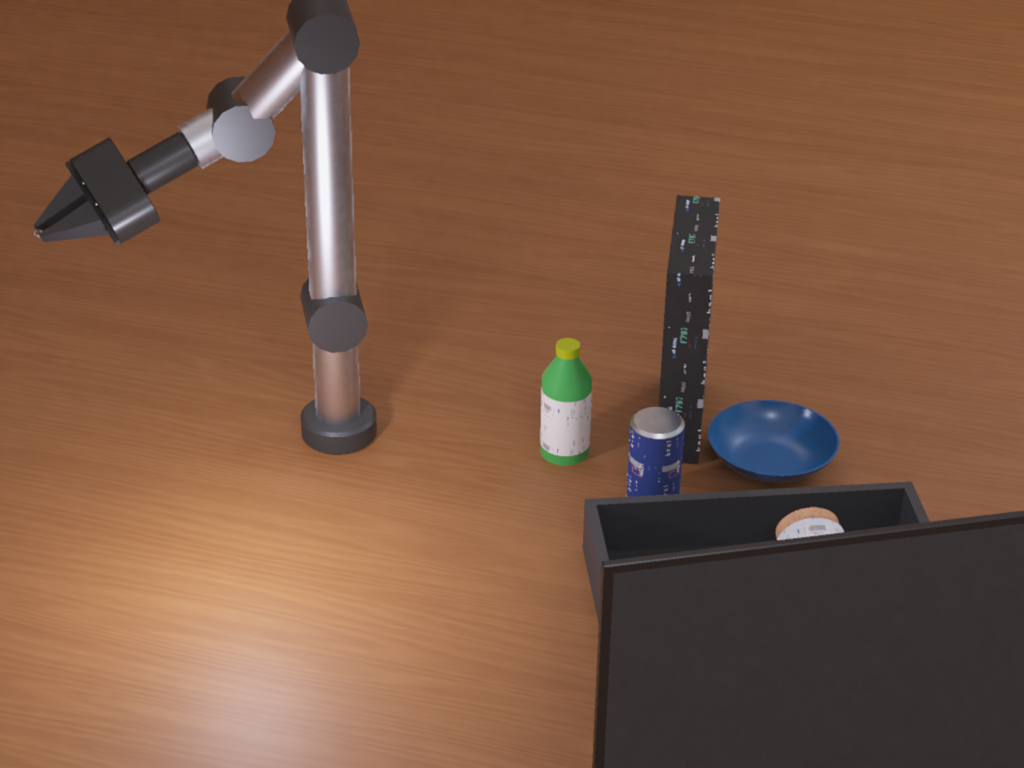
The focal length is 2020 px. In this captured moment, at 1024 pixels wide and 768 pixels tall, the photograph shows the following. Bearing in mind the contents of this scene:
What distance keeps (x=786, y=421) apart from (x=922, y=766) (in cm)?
78.1

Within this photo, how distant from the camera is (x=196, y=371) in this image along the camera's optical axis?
2765mm

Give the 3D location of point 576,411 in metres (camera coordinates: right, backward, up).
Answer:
(0.081, -2.549, -0.035)

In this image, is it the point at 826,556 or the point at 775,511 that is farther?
the point at 775,511

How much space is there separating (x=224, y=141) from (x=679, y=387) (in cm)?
63.9

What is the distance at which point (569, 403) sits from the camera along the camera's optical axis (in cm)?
253.9

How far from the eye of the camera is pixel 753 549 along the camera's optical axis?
5.697ft

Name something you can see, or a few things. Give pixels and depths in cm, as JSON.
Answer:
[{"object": "can", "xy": [655, 452], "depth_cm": 245.2}, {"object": "bowl", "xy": [773, 440], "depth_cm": 263.7}]

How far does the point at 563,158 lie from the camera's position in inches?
129.85

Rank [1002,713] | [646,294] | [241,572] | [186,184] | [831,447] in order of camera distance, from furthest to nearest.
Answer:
1. [186,184]
2. [646,294]
3. [831,447]
4. [241,572]
5. [1002,713]

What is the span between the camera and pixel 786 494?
2.422 m

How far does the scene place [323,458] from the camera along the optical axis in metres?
2.600

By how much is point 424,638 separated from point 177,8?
1852 mm

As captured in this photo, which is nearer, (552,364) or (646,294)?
(552,364)

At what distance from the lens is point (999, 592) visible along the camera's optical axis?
1.824 m

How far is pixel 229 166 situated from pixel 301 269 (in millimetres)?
354

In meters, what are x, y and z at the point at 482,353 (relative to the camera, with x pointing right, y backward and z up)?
(-0.041, -2.810, 0.042)

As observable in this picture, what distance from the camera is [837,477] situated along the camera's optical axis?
2578 millimetres
